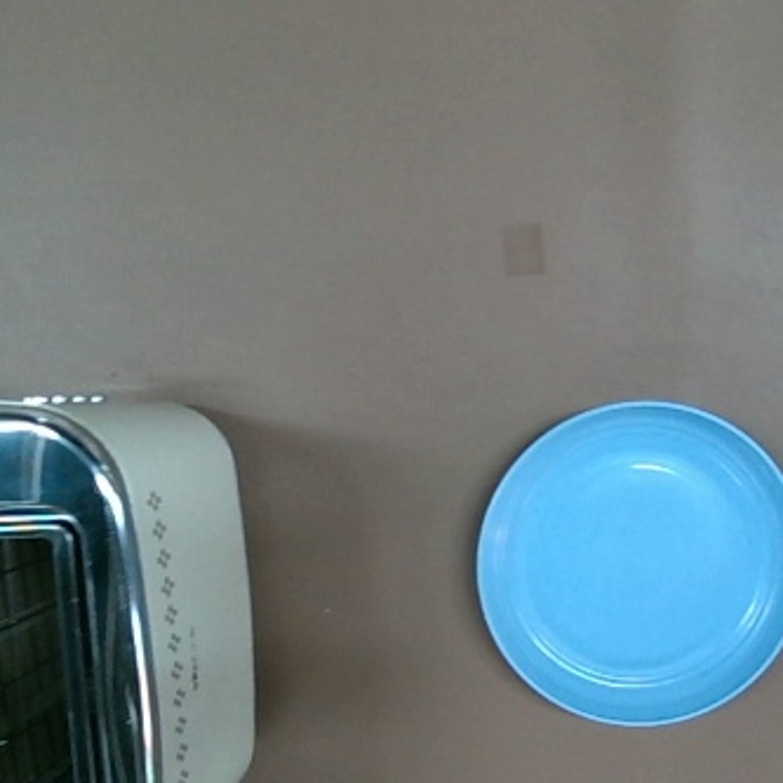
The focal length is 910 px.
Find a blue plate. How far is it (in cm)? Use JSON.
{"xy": [643, 544], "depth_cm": 56.1}
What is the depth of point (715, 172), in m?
0.542
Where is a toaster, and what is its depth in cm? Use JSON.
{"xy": [69, 520], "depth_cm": 37.5}
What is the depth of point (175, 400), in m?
0.549
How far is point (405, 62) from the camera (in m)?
0.529
